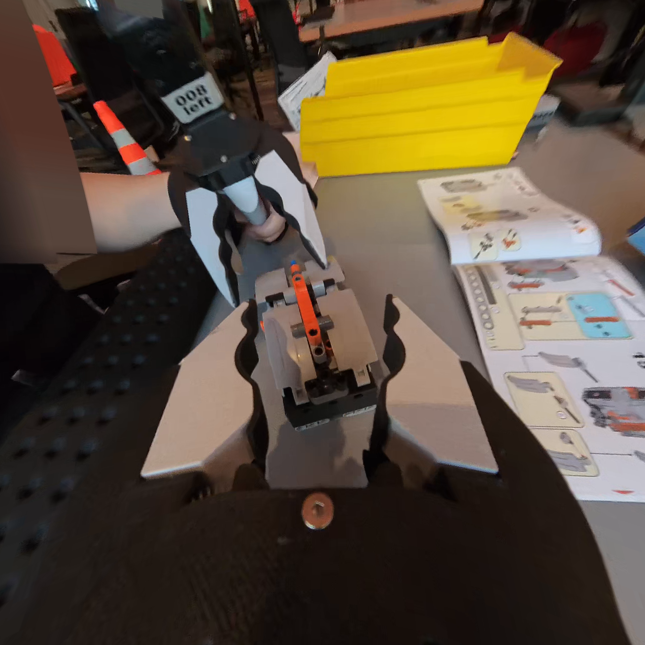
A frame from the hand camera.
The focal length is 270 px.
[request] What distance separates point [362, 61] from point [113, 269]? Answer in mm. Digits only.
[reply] 562
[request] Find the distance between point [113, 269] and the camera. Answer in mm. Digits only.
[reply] 489
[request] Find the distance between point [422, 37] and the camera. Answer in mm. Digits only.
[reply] 1292
